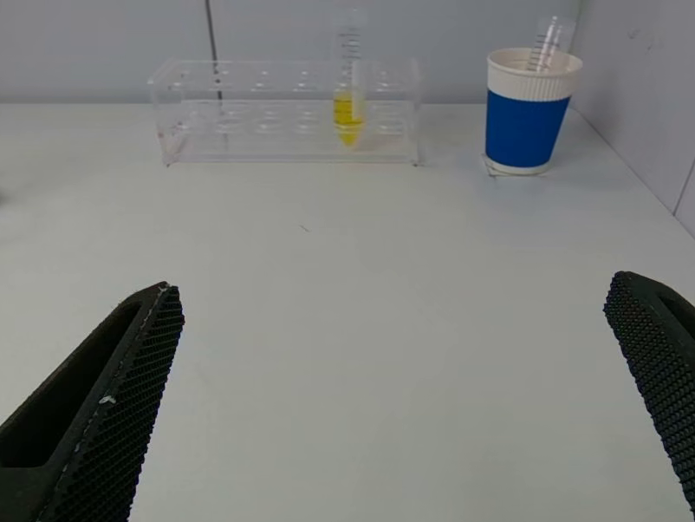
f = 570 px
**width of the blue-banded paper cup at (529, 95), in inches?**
2.5 inches.

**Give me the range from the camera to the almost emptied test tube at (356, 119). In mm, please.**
502 millimeters.

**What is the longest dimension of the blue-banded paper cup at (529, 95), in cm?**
8.9 centimeters.

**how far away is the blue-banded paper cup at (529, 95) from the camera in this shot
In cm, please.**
45.1 centimeters.

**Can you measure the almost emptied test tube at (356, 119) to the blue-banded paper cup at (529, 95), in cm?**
14.8 centimeters.

